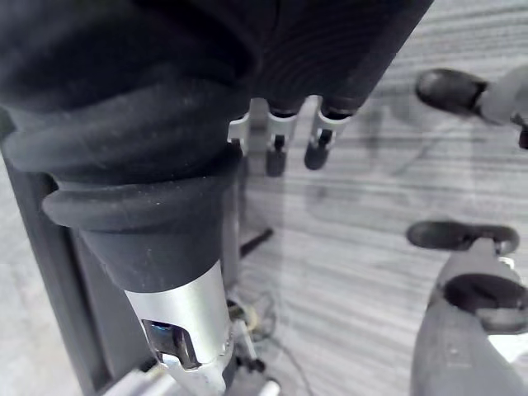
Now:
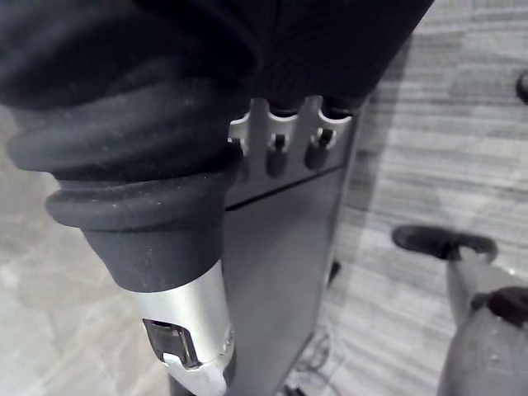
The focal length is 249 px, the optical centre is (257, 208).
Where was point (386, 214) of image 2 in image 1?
[296, 176]
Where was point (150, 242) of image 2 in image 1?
on the gripper
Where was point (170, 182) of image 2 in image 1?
on the gripper
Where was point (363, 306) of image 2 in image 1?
[293, 263]
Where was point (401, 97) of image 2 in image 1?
hidden
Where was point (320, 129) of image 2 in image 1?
on the gripper
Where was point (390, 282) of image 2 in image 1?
[309, 236]
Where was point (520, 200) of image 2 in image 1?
[386, 146]
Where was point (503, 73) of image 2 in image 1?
hidden
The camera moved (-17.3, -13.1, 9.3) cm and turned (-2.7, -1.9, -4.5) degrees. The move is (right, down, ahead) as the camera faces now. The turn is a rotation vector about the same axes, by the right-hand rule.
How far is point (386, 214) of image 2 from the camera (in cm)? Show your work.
In image 1: (296, 176)
Lens distortion: small
With the camera's turn undone = (296, 176) rotated by (2.7, 1.9, 4.5) degrees = (308, 167)
Shift in x = 308 - 386 = -78 px
Pixels from centre = 308 - 257 = 51 px
Depth = (focal length · move right - pixels from centre · move ahead) / shift = (249 · (-17.3) - 51 · 9.3) / (-78) = (-4307.7 - 474.3) / (-78) = -4782 / (-78) = 61.3 cm
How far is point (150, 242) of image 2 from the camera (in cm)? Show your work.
In image 1: it moves with the camera, so can't triangulate
Estimated depth ≈ 6.0 cm
